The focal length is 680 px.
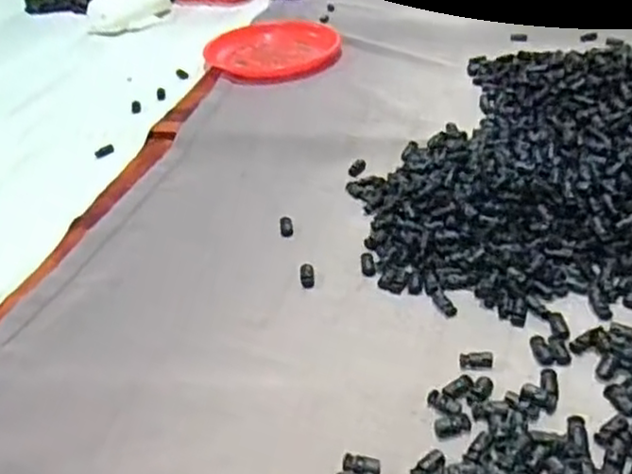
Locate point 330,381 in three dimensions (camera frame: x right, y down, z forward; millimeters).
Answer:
(12, 125, 586)

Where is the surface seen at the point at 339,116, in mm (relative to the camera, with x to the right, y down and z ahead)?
(34, -172, 966)

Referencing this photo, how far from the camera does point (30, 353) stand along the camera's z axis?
0.635m

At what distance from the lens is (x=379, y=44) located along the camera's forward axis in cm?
114.2

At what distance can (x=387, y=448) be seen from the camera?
51.4cm

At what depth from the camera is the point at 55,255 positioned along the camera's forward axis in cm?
76.7

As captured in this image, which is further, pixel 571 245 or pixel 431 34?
pixel 431 34

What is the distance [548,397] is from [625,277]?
7.00 inches

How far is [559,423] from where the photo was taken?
51.5 cm

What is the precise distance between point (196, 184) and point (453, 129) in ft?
1.116

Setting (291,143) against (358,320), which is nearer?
(358,320)

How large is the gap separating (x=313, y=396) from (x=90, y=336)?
22.7 cm

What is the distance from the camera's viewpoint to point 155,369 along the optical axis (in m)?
0.607

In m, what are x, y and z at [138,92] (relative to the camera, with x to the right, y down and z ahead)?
(-0.288, -0.236, 1.099)

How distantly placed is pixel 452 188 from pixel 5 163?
62.5 cm

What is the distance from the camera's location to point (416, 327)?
0.622m

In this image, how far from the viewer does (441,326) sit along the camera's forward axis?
61.7cm

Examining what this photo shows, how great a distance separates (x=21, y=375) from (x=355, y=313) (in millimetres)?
311

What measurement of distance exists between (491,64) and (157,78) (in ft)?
1.789

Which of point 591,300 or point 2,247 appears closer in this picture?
point 591,300

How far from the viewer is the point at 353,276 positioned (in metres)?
0.686

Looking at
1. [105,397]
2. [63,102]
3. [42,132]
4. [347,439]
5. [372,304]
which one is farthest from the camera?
[63,102]

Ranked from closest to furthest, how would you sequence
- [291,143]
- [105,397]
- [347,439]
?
[347,439] → [105,397] → [291,143]
